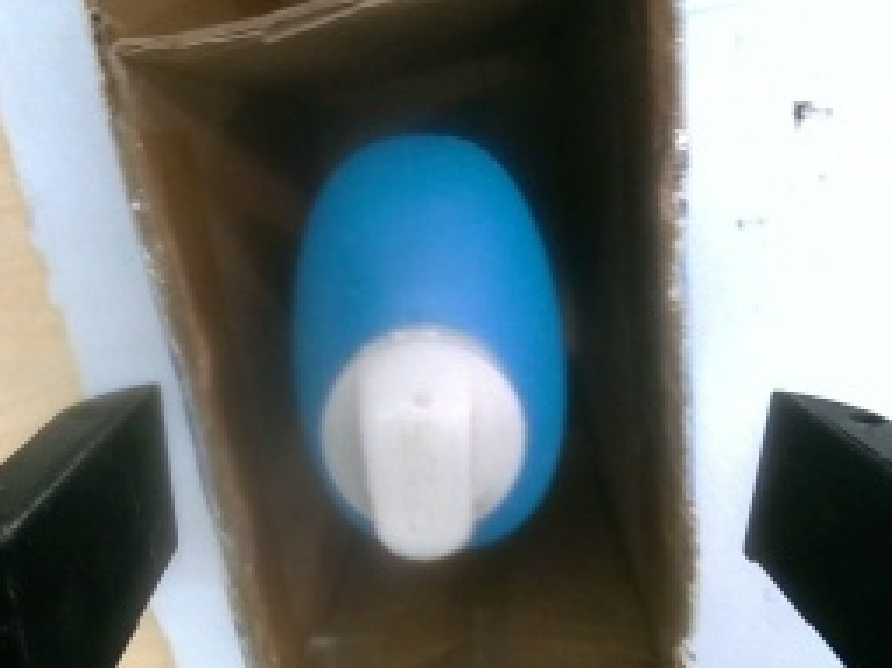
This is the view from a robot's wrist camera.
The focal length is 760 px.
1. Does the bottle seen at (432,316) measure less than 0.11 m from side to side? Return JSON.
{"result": true}
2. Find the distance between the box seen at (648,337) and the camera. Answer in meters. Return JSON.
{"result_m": 0.152}
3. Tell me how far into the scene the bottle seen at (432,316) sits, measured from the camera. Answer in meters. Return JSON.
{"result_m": 0.128}
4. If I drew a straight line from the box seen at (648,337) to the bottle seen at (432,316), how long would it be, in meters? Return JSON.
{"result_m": 0.051}
